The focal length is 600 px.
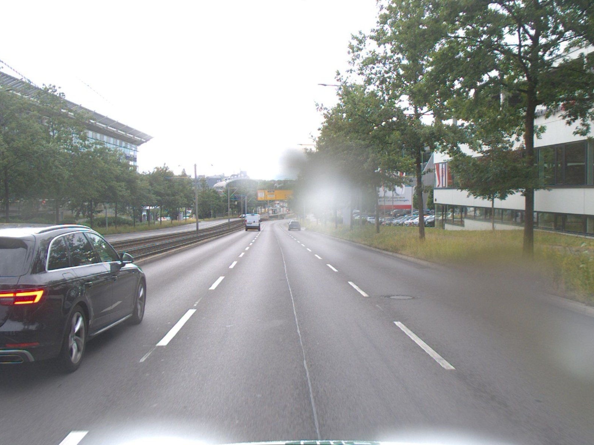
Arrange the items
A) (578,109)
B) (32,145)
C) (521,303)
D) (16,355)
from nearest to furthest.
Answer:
(16,355) → (521,303) → (578,109) → (32,145)

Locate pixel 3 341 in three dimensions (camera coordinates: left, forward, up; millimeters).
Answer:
(2160, 4433, -836)

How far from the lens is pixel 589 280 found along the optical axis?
11287 millimetres

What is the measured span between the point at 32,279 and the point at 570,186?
35.4 m

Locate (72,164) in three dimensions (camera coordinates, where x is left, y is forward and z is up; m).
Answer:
(22.82, 61.21, 5.61)

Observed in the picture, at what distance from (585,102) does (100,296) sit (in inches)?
476

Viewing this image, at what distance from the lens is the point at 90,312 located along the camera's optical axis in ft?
20.5

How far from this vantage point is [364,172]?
3849 centimetres

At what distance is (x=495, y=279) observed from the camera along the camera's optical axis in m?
14.3

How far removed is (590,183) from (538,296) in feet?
81.7

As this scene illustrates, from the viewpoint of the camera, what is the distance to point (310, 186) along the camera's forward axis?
247ft

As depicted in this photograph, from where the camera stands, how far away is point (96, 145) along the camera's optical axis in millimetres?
65088

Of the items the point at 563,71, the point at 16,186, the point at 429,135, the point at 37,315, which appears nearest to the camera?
the point at 37,315

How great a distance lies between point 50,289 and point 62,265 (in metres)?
0.67

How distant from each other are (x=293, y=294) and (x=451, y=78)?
25.7ft

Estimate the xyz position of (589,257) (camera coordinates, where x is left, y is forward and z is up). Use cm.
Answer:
(-551, 1126, -63)

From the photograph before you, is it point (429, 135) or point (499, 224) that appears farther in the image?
point (499, 224)

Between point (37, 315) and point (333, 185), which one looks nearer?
point (37, 315)

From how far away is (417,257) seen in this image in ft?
72.6

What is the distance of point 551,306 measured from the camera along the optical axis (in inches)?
418

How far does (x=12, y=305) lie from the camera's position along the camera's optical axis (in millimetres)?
4721

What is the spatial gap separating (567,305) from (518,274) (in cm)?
309

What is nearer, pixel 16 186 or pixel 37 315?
pixel 37 315
